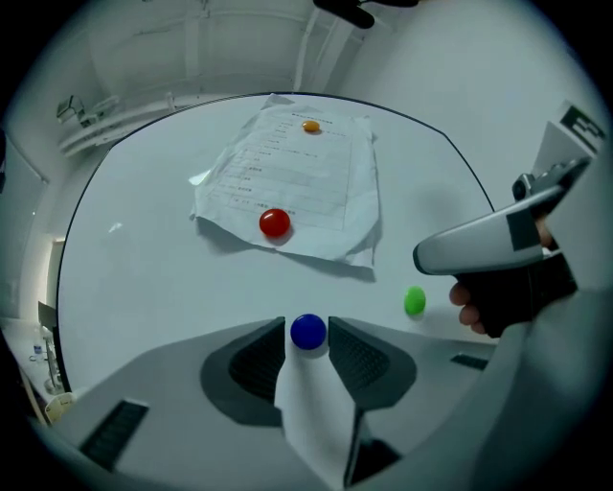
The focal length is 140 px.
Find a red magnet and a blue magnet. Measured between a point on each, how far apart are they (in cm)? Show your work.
Red magnet: at (274, 222), depth ≈ 12.9 cm
Blue magnet: at (307, 330), depth ≈ 10.8 cm
Offset in the image plane ≈ 9.6 cm
Depth offset = 12.9 − 10.8 = 2.1 cm
Straight-line distance = √(offset in the image plane² + depth offset²) = √(9.6² + 2.1²) = 9.8 cm
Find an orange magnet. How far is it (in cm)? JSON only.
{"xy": [311, 126], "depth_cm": 19.3}
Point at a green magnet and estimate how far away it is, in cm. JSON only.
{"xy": [414, 301], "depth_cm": 12.2}
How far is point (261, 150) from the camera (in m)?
0.170
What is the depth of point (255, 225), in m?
0.134
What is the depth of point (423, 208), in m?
0.174
